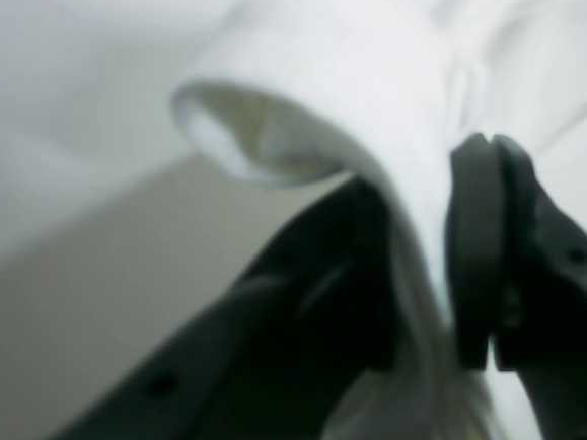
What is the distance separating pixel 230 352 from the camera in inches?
2.78

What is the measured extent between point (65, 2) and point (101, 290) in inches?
4.89

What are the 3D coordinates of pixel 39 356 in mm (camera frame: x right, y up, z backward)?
(-105, -58, -275)

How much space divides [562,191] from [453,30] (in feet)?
0.271

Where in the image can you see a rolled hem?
(259,127)

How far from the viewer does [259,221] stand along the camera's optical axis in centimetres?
25.0

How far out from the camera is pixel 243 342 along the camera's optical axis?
0.072 m

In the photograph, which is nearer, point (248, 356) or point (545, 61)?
point (248, 356)

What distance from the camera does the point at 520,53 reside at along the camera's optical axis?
0.215 m

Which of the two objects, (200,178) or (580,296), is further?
(200,178)

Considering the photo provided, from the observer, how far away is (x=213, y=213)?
0.836ft

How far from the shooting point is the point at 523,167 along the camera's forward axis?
0.316 ft

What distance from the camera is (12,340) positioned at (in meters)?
0.278

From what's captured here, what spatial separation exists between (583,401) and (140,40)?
0.780 feet

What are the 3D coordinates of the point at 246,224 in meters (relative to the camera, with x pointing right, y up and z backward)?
(-0.018, -0.002, -0.251)

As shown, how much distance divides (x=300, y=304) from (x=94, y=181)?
204mm

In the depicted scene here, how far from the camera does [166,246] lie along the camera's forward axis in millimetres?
260
